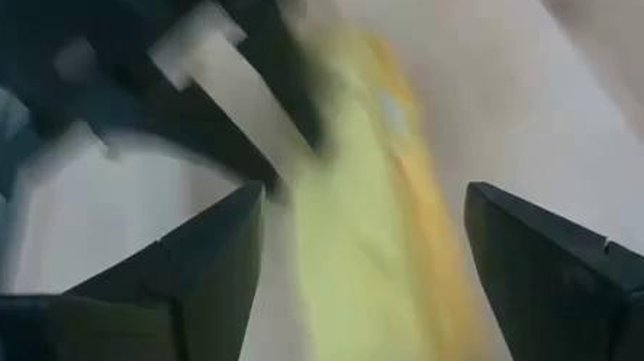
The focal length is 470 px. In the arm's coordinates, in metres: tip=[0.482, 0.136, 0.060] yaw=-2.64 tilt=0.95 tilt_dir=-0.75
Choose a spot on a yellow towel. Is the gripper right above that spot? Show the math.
Yellow towel: pixel (385, 290)
Going straight down, the gripper lands at: (428, 263)
Offset right in the picture: about -0.016 m
Offset up in the picture: about -0.008 m
Picture right, in the arm's axes = (cos(yaw), sin(yaw)) = (cos(-2.64), sin(-2.64)) = (-0.877, -0.481)
Picture up, in the arm's axes = (-sin(yaw), cos(yaw)) = (0.481, -0.877)
Move = offset right * picture right + offset up * picture up = -0.016 * (-0.877, -0.481) + (-0.008) * (0.481, -0.877) = (0.010, 0.015) m
New position = tip + move = (0.482, 0.136) + (0.010, 0.015) = (0.492, 0.151) m
Distance to move = sqrt(0.010^2 + 0.015^2) = 0.018 m
Lined up (within 0.02 m)? 0.018 < 0.02, so yes
